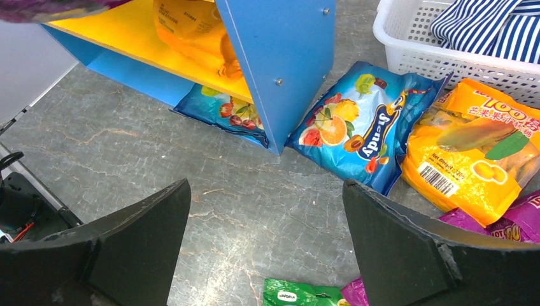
Q: For the glossy purple grape-printed pouch at [516, 227], what's the left/right correction for the gripper? (Unit: meters)
A: 0.27 meters right or so.
Q: How much does the wrist need to advance for the fingertips to be even with the blue bag at [349, 136]? (Unit: meters)
A: Something like 0.18 meters.
Q: Which side of the fingers is the blue bag at [349, 136] on, and how far over? (Unit: meters)
A: My estimate is 0.11 meters right.
Q: How far forward along the gripper's pointing direction does the glossy purple grape-printed pouch at [516, 227] sit relative to the gripper's fingertips? (Unit: meters)
A: About 0.04 meters, forward only.
